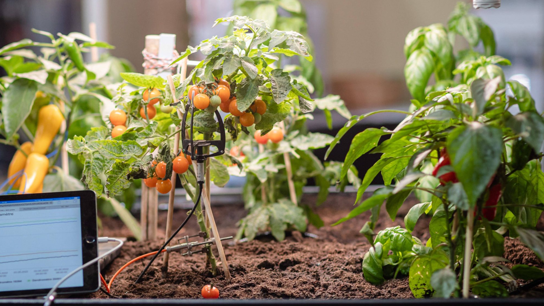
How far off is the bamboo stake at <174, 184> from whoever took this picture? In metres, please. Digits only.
0.972
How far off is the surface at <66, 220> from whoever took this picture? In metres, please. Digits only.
0.880
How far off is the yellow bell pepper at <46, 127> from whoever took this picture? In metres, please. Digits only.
1.178
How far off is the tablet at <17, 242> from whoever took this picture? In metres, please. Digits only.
0.874
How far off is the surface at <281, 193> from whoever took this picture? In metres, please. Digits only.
1.270
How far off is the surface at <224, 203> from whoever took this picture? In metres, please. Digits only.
1.429
